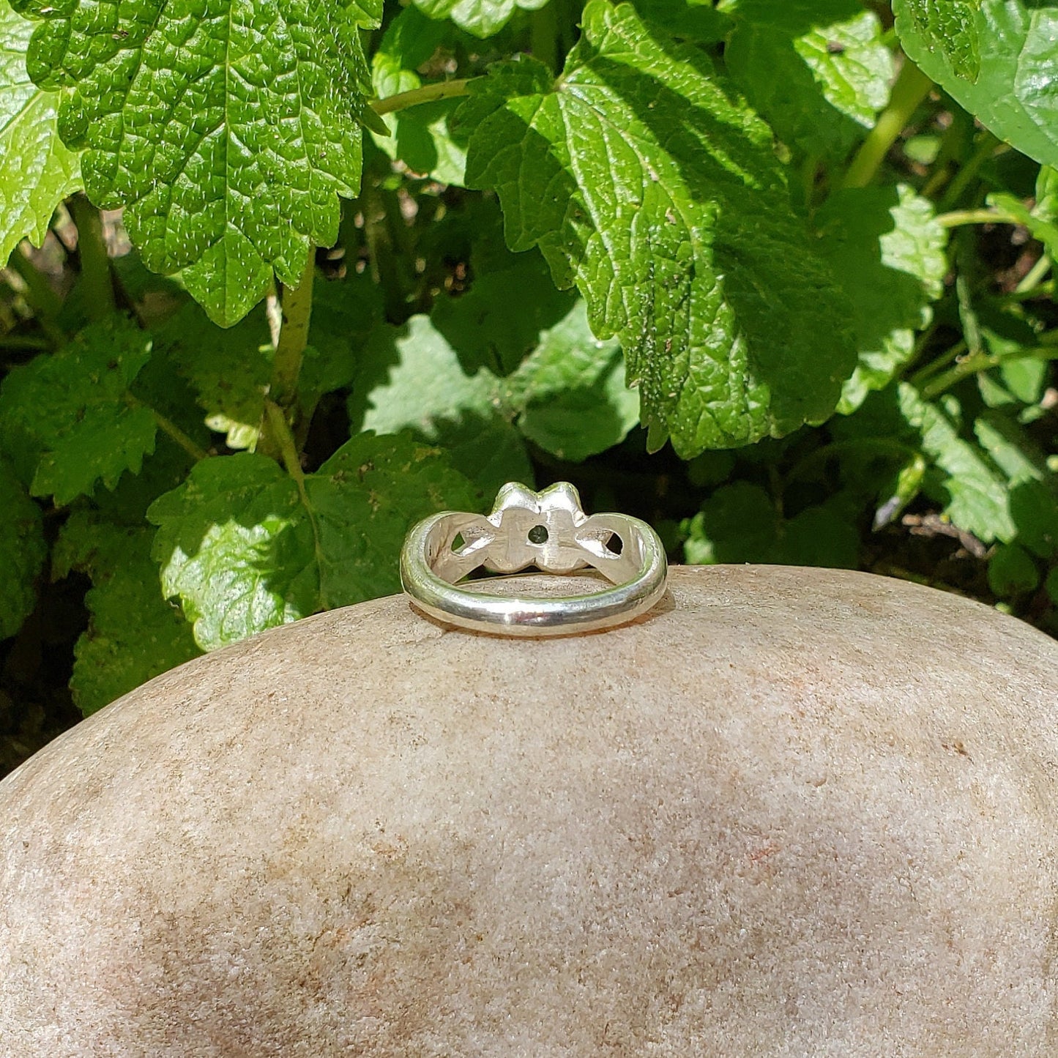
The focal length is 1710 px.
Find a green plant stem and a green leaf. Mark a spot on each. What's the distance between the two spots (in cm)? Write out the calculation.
Green plant stem: at (287, 358), depth ≈ 16.4 cm
Green leaf: at (294, 532), depth ≈ 15.8 cm
Offset in the image plane ≈ 1.7 cm
Depth offset = 16.4 - 15.8 = 0.6 cm
Distance = √(offset in the image plane² + depth offset²) = √(1.7² + 0.6²) = 1.8 cm
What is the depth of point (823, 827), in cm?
12.4
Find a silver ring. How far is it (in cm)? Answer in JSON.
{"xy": [539, 547], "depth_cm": 15.4}
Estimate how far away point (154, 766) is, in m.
0.130
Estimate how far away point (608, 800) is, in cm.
12.4
